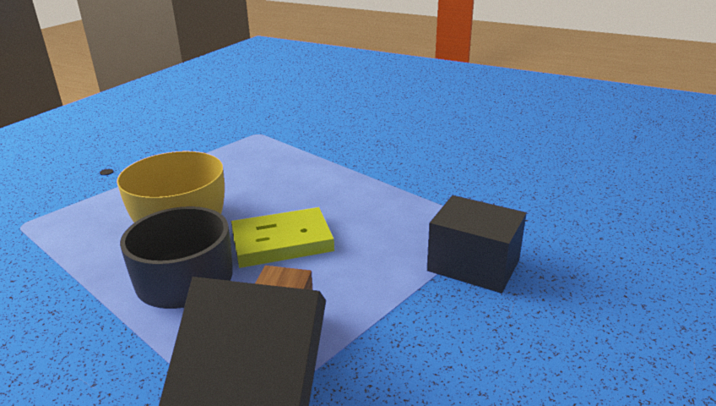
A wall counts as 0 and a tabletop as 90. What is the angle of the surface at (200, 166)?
4 deg
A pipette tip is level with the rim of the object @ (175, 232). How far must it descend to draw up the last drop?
50 millimeters
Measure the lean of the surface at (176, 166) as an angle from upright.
4 deg
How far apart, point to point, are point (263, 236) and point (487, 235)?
238 millimeters
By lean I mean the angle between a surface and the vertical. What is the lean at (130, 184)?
5 deg
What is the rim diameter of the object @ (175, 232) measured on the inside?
92 millimeters
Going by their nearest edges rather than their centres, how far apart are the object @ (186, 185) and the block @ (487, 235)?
240 millimeters
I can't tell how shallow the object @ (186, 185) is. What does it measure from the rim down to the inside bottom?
61 millimeters
